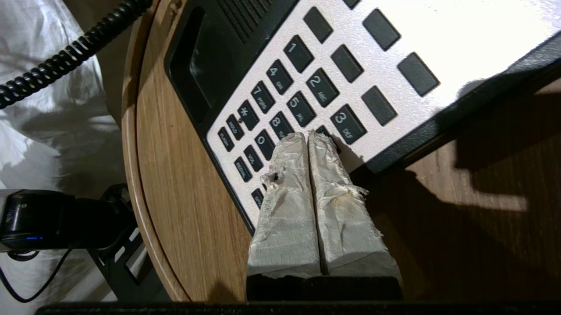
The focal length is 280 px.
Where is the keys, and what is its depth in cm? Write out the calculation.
Pixel: (302, 109)
Opposite edges: (292, 97), (309, 122)
Span in the image = sqrt((309 - 292)**2 + (122 - 97)**2) = 30 px
Actual span ~ 1.5 cm
Distance from the camera = focal length * actual span / span in the image = 280 * 1.5 / 30 = 14.0 cm
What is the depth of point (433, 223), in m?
0.15
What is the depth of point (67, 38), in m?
0.38
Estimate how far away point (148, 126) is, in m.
0.28
